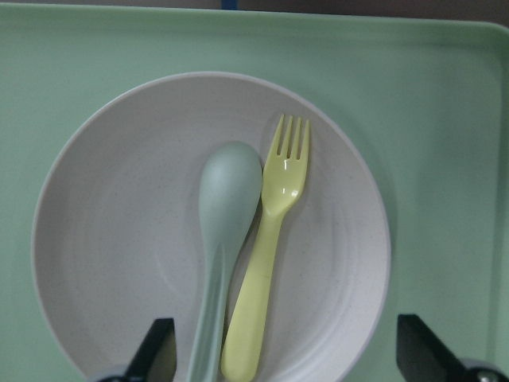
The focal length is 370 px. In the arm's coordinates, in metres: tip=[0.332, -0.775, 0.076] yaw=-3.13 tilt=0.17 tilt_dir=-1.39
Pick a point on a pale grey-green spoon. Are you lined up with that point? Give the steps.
Pale grey-green spoon: pixel (227, 208)
Where the gripper would land: (279, 292)
Offset right in the picture ≈ -0.029 m
Offset up in the picture ≈ 0.052 m
Picture right, in the arm's axes = (cos(yaw), sin(yaw)) = (cos(-3.13), sin(-3.13)) = (-1.000, -0.012)
Picture up, in the arm's axes = (-sin(yaw), cos(yaw)) = (0.012, -1.000)
Move = offset right × picture right + offset up × picture up = -0.029 × (-1.000, -0.012) + 0.052 × (0.012, -1.000) = (0.030, -0.052) m
Goal = tip + move = (0.332, -0.775) + (0.030, -0.052) = (0.362, -0.827) m
Length of the move = √(0.030² + (-0.052)²) = 0.060 m
Lined up (within 0.02 m)? 0.060 ≥ 0.02, so no
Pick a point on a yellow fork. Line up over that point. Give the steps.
Yellow fork: pixel (266, 262)
Where the gripper would land: (279, 292)
Offset right in the picture ≈ -0.008 m
Offset up in the picture ≈ 0.020 m
Picture right, in the arm's axes = (cos(yaw), sin(yaw)) = (cos(-3.13), sin(-3.13)) = (-1.000, -0.012)
Picture up, in the arm's axes = (-sin(yaw), cos(yaw)) = (0.012, -1.000)
Move = offset right × picture right + offset up × picture up = -0.008 × (-1.000, -0.012) + 0.020 × (0.012, -1.000) = (0.008, -0.020) m
Goal = tip + move = (0.332, -0.775) + (0.008, -0.020) = (0.340, -0.795) m
Length of the move = √(0.008² + (-0.020)²) = 0.022 m
Lined up before moving (within 0.02 m)? 0.022 ≥ 0.02, so no
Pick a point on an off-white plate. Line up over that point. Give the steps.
Off-white plate: pixel (103, 238)
Where the gripper would land: (279, 292)
Offset right in the picture ≈ -0.110 m
Offset up in the picture ≈ 0.035 m
Picture right, in the arm's axes = (cos(yaw), sin(yaw)) = (cos(-3.13), sin(-3.13)) = (-1.000, -0.012)
Picture up, in the arm's axes = (-sin(yaw), cos(yaw)) = (0.012, -1.000)
Move = offset right × picture right + offset up × picture up = -0.110 × (-1.000, -0.012) + 0.035 × (0.012, -1.000) = (0.110, -0.034) m
Goal = tip + move = (0.332, -0.775) + (0.110, -0.034) = (0.442, -0.809) m
Length of the move = √(0.110² + (-0.034)²) = 0.115 m
Lined up before moving (within 0.02 m)? 0.115 ≥ 0.02, so no
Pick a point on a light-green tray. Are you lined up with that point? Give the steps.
Light-green tray: pixel (444, 104)
Where the gripper would land: (279, 292)
Offset right in the picture ≈ 0.103 m
Offset up in the picture ≈ 0.114 m
Picture right, in the arm's axes = (cos(yaw), sin(yaw)) = (cos(-3.13), sin(-3.13)) = (-1.000, -0.012)
Picture up, in the arm's axes = (-sin(yaw), cos(yaw)) = (0.012, -1.000)
Move = offset right × picture right + offset up × picture up = 0.103 × (-1.000, -0.012) + 0.114 × (0.012, -1.000) = (-0.102, -0.115) m
Goal = tip + move = (0.332, -0.775) + (-0.102, -0.115) = (0.230, -0.890) m
Length of the move = √((-0.102)² + (-0.115)²) = 0.154 m
Lined up (within 0.02 m)? 0.154 ≥ 0.02, so no
